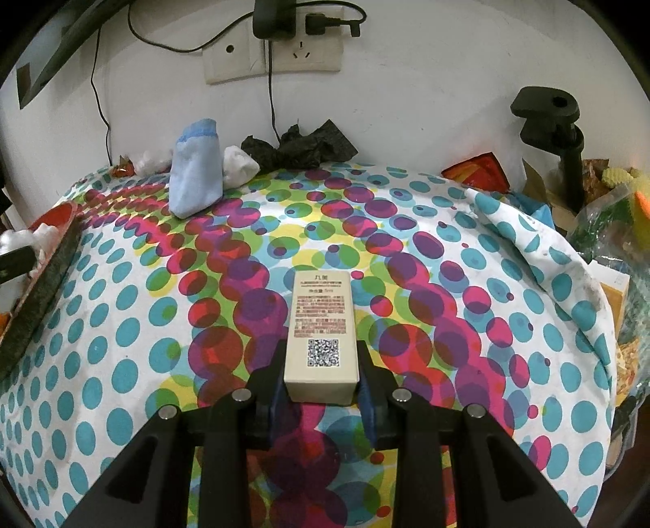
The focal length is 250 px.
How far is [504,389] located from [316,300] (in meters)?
0.12

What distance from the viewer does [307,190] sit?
0.777ft

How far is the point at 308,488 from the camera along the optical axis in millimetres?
84

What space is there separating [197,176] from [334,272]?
168 millimetres

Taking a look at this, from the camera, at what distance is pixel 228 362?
12.6 centimetres

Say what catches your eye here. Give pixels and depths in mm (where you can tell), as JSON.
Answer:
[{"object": "black clamp stand", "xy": [556, 134]}, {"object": "QR code", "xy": [323, 353], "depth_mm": 99}, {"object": "dotted tablecloth", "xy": [122, 325], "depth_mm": 138}, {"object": "light blue sock", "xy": [195, 175], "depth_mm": 196}, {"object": "socket plate", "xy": [287, 57]}, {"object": "white wad", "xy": [240, 164], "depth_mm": 214}]

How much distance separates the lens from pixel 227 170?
0.706 ft

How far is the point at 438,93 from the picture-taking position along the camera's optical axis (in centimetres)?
19.3

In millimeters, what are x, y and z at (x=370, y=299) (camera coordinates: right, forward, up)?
(31, 152, -12)

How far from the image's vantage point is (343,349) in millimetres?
99

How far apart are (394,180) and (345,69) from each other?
0.14m

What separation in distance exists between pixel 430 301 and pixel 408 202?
115mm

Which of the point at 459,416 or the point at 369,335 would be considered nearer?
the point at 459,416

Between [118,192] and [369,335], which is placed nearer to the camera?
[369,335]

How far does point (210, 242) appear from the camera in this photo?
0.19 metres

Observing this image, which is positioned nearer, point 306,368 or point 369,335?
point 306,368

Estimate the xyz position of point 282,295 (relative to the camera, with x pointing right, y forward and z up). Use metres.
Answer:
(-0.024, 0.155, -0.010)

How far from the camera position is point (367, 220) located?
0.20m
